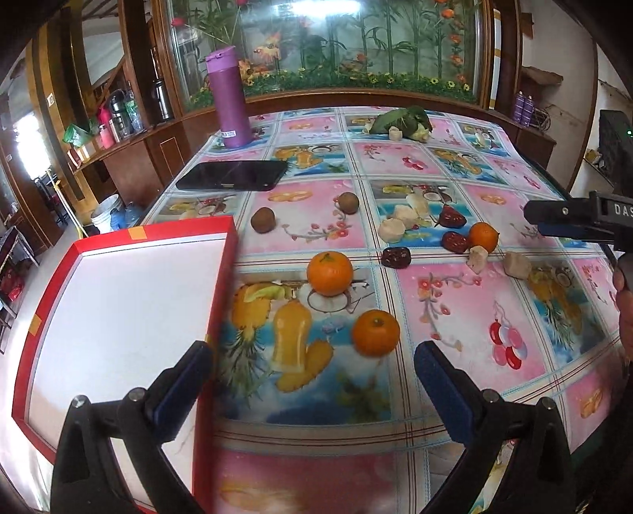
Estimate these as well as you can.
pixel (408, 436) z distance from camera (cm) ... 11.7
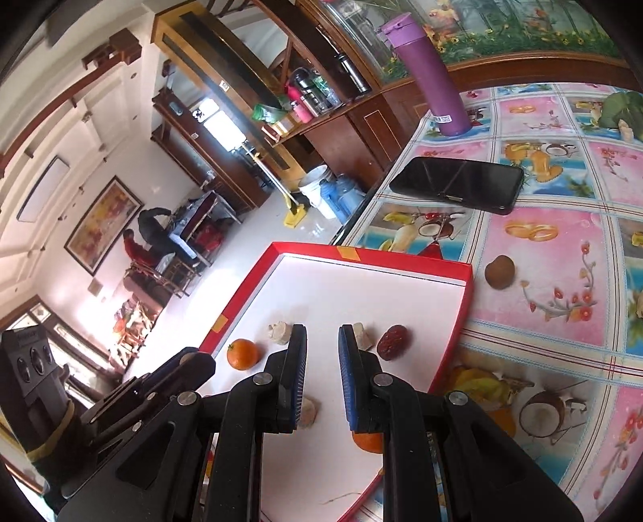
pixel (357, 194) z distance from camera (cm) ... 154.6
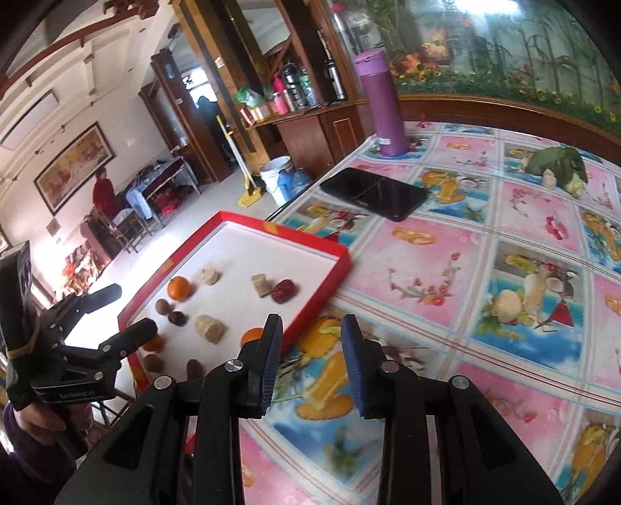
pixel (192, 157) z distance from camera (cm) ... 339.4
